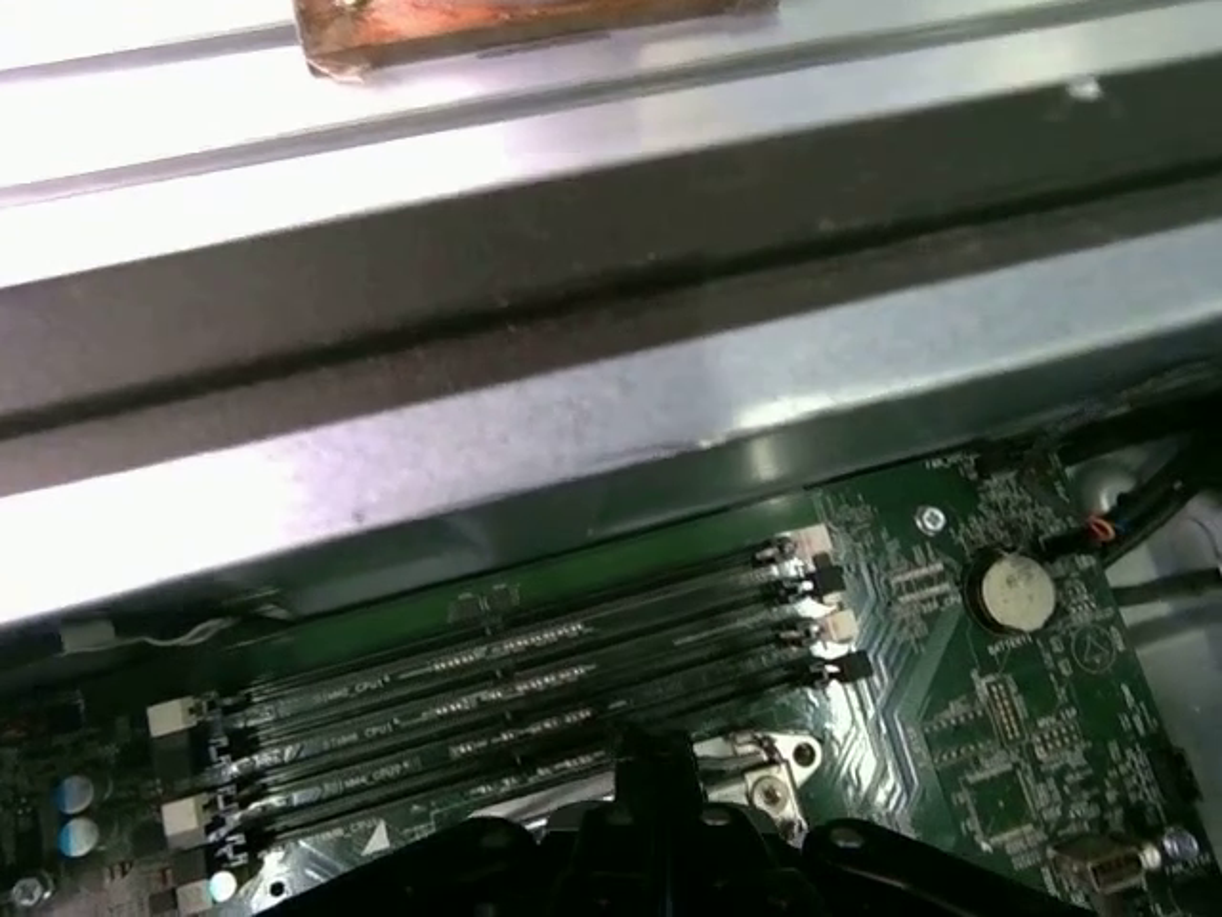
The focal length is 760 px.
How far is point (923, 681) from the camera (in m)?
0.19
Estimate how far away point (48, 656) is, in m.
0.13
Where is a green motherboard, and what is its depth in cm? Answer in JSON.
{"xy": [222, 774], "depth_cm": 16.4}
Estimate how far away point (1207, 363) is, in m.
0.18
